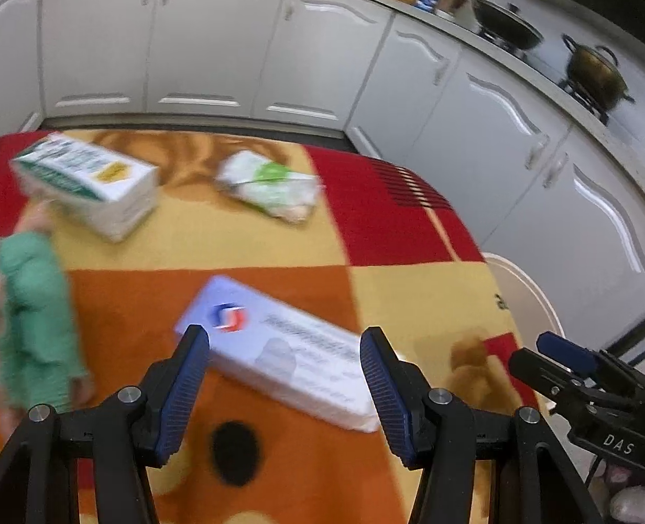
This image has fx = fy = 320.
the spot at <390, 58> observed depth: 112.2 centimetres
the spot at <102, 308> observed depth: 15.5 centimetres
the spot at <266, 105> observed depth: 126.0 centimetres
